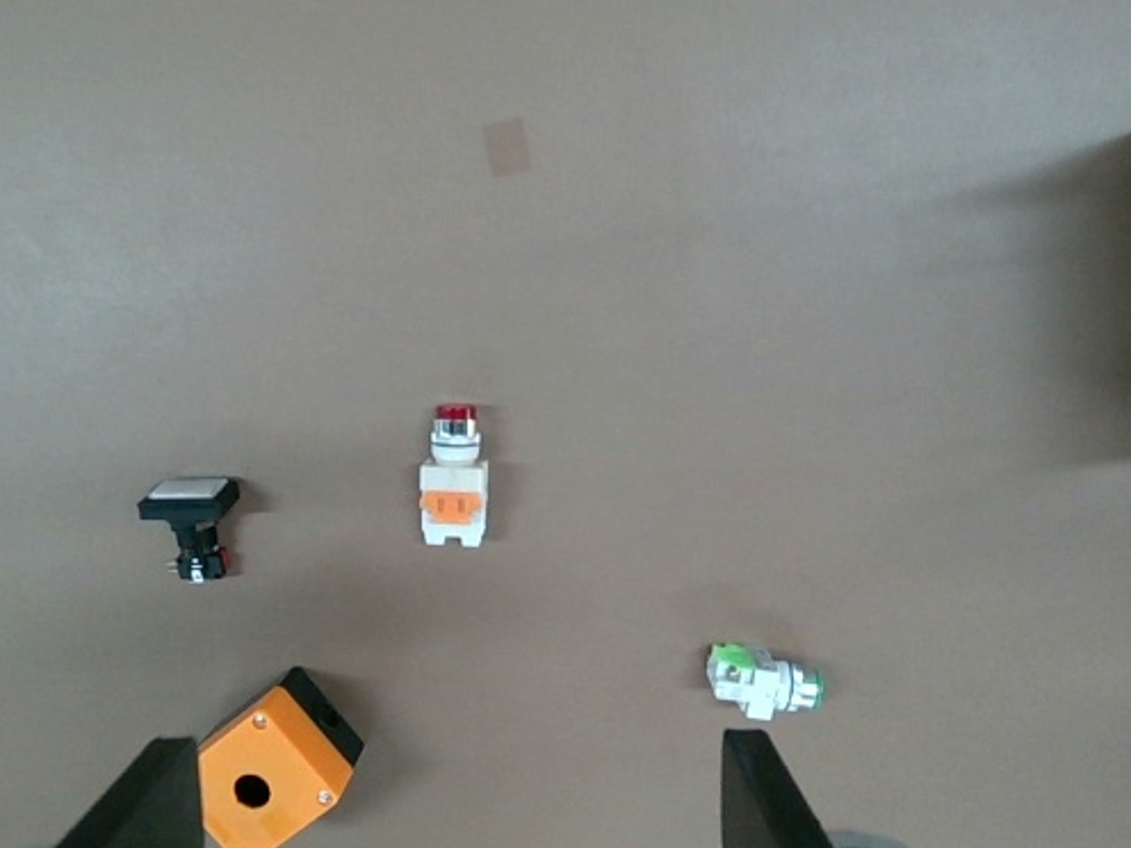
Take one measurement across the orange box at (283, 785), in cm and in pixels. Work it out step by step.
True size: about 7.5 cm
Opposite edges: (231, 720), (312, 822)
Size in the image = sqrt((312 - 231)^2 + (822 - 720)^2) = 130 px
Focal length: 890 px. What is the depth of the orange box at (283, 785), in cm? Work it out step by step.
Distance = focal length * true size / size in the image = 890 * 7.5 / 130 = 51.3 cm
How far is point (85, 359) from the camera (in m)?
0.54
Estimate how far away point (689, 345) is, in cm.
51.8
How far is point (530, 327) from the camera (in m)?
0.52
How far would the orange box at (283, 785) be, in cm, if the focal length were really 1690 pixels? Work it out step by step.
Distance = focal length * true size / size in the image = 1690 * 7.5 / 130 = 97.5 cm
